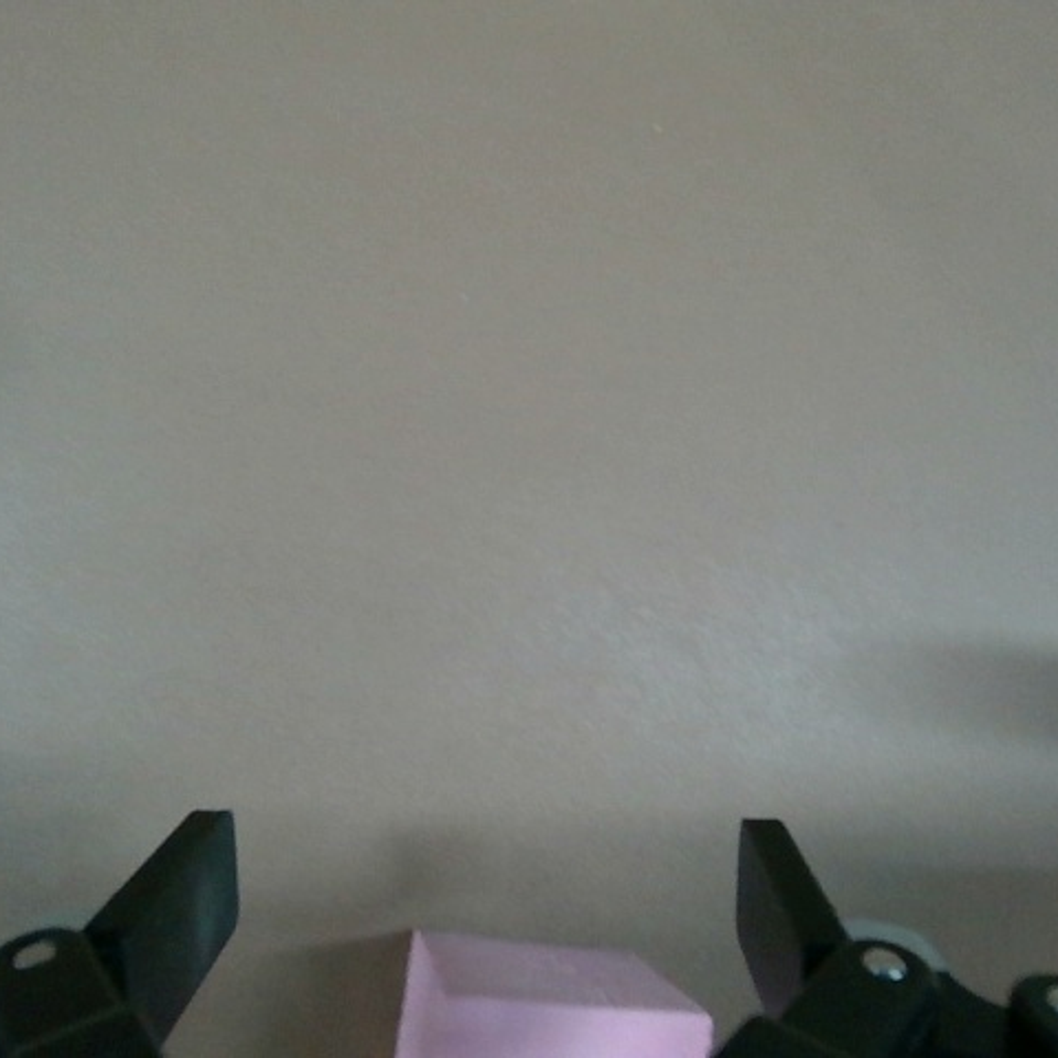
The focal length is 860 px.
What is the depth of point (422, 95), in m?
0.279
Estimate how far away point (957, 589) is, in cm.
29.2
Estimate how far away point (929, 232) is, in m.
0.320
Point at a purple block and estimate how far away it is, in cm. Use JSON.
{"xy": [483, 997], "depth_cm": 17.7}
